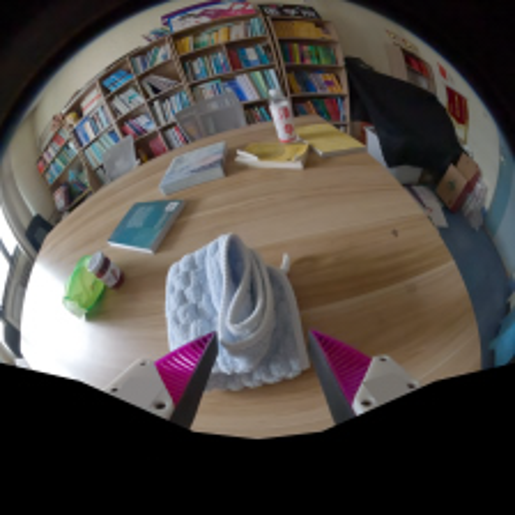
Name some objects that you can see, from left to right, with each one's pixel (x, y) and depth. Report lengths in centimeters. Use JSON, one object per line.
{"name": "gray plastic chair", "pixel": [118, 159], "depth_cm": 148.7}
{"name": "teal book", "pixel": [145, 226], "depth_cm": 48.3}
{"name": "thick gray book", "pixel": [205, 164], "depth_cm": 56.2}
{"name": "gray plastic chair", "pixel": [221, 113], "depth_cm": 112.8}
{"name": "yellow book", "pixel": [258, 155], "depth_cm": 56.0}
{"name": "white plastic bottle", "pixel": [279, 106], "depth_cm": 48.2}
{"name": "yellow book", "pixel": [325, 139], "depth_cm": 57.1}
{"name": "cardboard box", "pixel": [408, 173], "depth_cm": 126.8}

